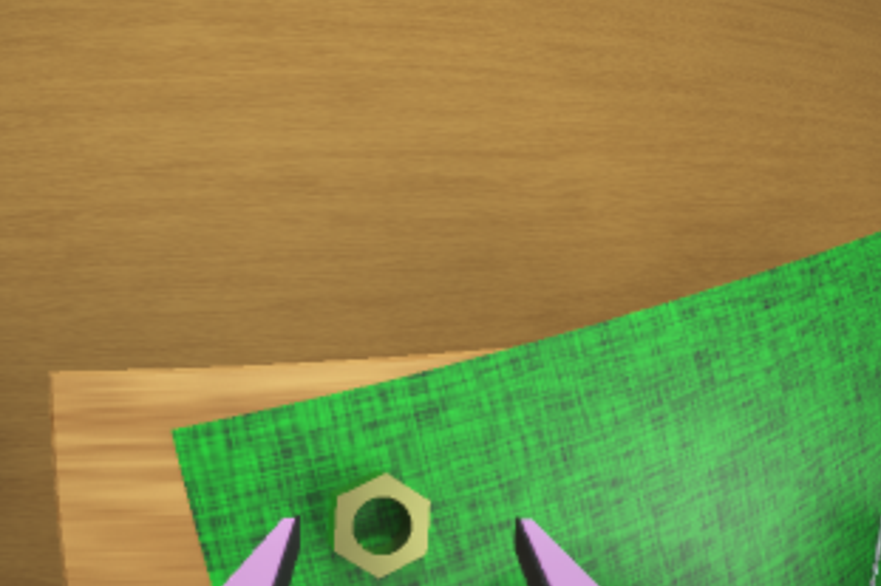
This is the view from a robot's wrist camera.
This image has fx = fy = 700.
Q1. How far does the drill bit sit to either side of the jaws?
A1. 24.8 centimetres to the right

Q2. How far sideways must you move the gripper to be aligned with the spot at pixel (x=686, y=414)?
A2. 12.3 centimetres to the right

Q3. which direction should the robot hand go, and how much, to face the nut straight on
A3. 0.1 centimetres to the left, 5.0 centimetres down

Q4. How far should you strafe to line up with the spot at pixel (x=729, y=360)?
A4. 14.9 centimetres to the right

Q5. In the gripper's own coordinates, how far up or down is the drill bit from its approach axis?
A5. 11.4 centimetres down

